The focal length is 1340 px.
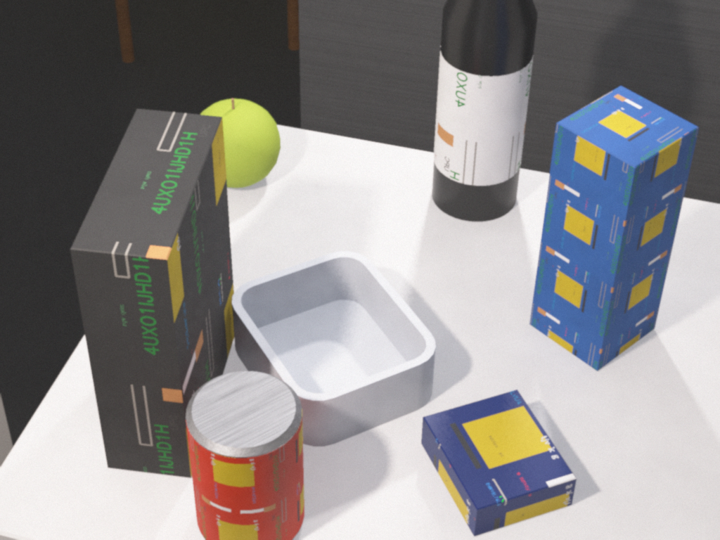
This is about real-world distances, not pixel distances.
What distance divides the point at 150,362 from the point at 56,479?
137 mm

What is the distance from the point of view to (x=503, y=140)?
3.650 ft

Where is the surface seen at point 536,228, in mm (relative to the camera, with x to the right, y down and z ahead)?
(154, -36, 1160)

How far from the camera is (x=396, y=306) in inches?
39.93

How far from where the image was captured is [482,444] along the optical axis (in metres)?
0.934

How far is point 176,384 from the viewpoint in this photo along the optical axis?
883mm

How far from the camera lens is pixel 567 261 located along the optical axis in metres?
0.997

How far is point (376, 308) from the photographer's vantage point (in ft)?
3.453

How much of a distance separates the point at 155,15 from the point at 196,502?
2449 millimetres

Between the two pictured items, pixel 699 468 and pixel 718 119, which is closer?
pixel 699 468

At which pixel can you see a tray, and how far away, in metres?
(336, 344), 1.045 metres

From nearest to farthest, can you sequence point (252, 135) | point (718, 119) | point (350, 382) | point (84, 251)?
point (84, 251), point (350, 382), point (252, 135), point (718, 119)

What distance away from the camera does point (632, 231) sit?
3.108 feet

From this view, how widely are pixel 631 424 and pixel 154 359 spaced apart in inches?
14.20

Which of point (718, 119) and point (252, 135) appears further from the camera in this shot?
point (718, 119)

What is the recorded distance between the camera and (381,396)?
3.167 ft

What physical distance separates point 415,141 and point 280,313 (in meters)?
0.559

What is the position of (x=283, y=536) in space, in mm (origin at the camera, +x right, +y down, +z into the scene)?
(-51, 177, 890)
